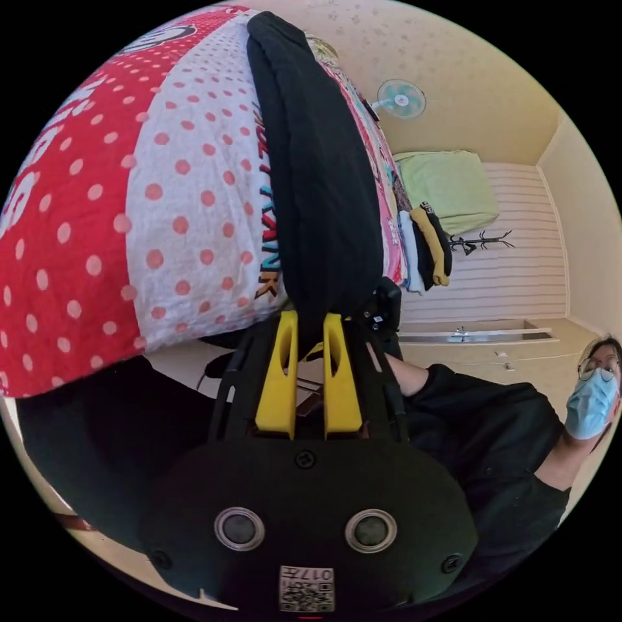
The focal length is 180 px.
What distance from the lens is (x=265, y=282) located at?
4.82 inches

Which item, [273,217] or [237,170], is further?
[273,217]

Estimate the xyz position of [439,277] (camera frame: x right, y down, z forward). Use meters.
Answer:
(0.487, -0.152, 0.600)

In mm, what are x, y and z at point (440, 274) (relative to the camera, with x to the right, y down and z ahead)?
(483, -163, 590)

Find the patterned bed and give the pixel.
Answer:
(162, 214)

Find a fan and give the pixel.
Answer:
(400,99)

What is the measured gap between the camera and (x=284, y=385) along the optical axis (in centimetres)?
7.4

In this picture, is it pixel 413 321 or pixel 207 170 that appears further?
pixel 413 321

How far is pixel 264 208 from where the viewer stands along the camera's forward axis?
102 millimetres

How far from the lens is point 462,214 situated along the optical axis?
1275 millimetres

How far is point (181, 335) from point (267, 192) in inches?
4.27

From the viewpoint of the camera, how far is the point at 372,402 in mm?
68

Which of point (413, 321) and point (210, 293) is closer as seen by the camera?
point (210, 293)

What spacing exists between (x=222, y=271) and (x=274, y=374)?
0.063m

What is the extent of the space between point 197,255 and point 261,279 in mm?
47

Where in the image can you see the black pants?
(318, 181)

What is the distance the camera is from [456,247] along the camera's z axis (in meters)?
1.599

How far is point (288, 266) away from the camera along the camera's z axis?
12.2 cm

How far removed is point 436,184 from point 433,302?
1358 mm

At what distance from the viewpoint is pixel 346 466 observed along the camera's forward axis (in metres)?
0.043
